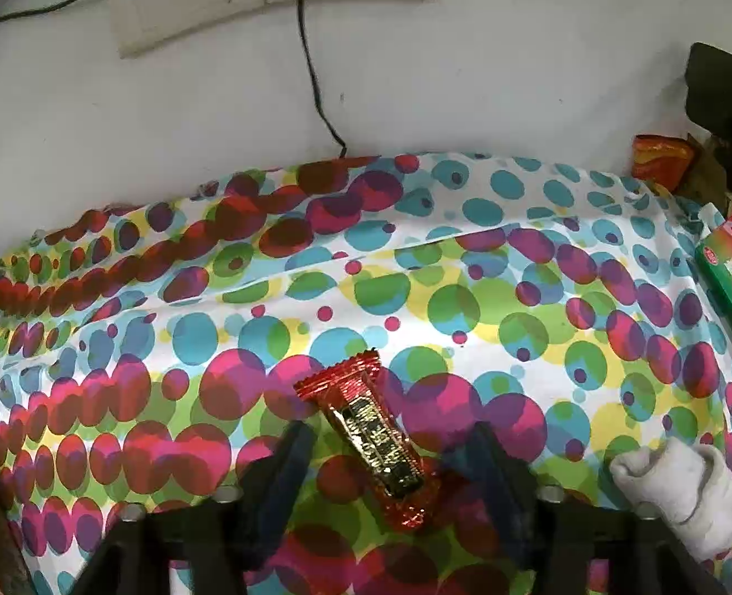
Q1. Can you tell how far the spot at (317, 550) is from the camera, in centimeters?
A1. About 9.6 centimeters.

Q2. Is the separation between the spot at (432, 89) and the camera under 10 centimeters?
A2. no

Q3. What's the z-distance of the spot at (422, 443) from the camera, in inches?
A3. Its depth is about 4.7 inches.

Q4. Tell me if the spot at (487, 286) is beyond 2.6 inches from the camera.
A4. yes

